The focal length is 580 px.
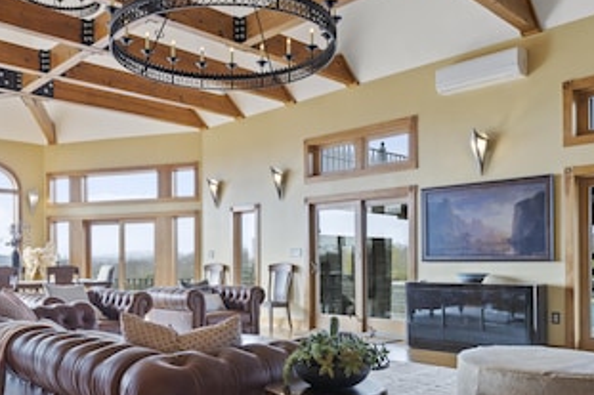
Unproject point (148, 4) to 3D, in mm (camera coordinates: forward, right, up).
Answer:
(3731, -951, 1199)

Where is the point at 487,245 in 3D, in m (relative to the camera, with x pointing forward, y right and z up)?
(6.96, 2.17, -0.58)

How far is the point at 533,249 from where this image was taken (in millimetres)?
6629

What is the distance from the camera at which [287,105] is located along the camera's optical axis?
9.40 meters

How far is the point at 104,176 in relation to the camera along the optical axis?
442 inches

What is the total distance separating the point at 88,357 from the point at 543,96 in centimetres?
594

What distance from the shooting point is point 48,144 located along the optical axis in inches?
443

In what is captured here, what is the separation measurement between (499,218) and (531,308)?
113cm

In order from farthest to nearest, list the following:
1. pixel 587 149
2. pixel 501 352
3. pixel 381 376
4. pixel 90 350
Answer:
pixel 587 149
pixel 381 376
pixel 501 352
pixel 90 350

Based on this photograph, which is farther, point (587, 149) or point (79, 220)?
point (79, 220)

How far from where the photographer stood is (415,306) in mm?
7074

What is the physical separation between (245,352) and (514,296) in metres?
4.73

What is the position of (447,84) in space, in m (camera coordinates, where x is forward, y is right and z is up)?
(7.29, 1.74, 1.29)

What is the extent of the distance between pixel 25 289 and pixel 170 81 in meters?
5.52

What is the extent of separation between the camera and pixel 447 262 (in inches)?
288

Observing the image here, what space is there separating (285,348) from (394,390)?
2.58 m

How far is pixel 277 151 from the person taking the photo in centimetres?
949

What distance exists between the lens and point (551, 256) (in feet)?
21.4

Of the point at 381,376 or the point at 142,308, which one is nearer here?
the point at 381,376

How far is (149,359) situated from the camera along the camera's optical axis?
2089 millimetres

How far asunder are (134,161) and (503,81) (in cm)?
677

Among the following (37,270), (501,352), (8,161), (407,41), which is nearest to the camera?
(501,352)

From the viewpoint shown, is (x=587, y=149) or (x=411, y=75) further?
(x=411, y=75)
